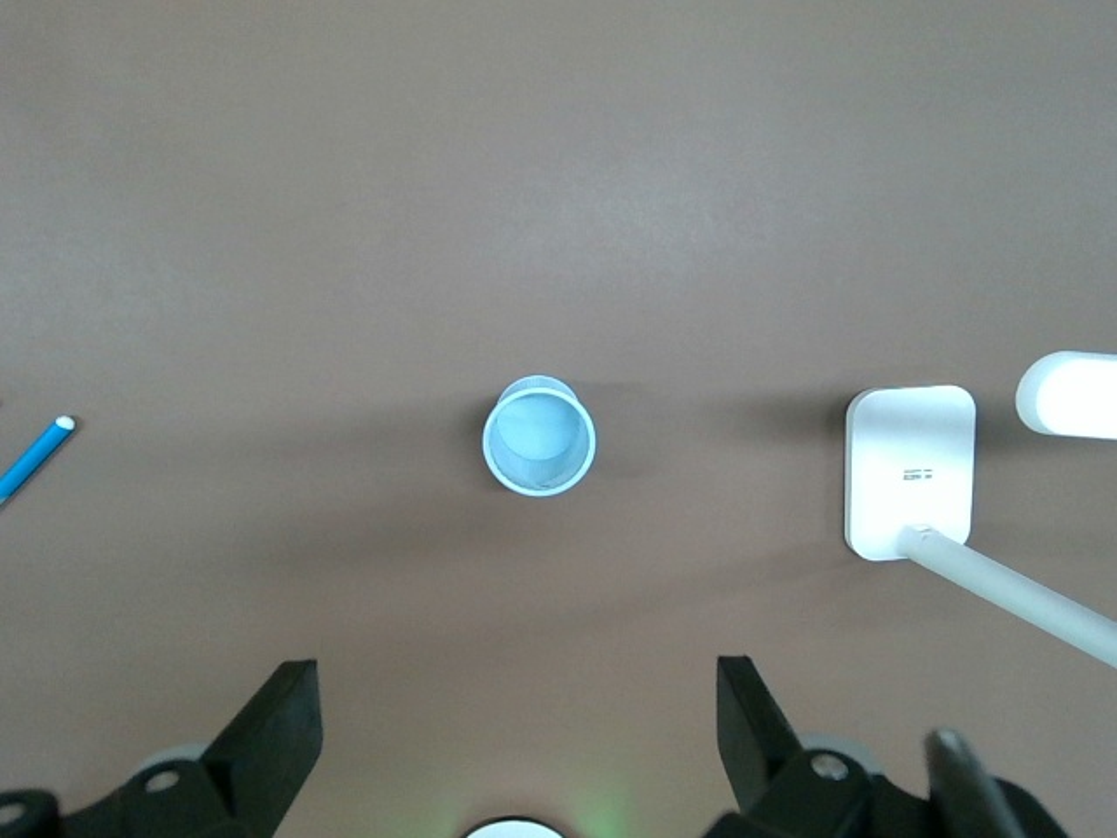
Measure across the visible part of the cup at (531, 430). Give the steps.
Physical size ~ 9.4 cm
Opposite edges: (504, 391), (570, 486)
Size in pixels = sqrt((570 - 504)**2 + (486 - 391)**2) = 116 px
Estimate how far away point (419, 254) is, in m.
0.61
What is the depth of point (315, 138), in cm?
58.9
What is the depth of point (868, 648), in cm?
68.6
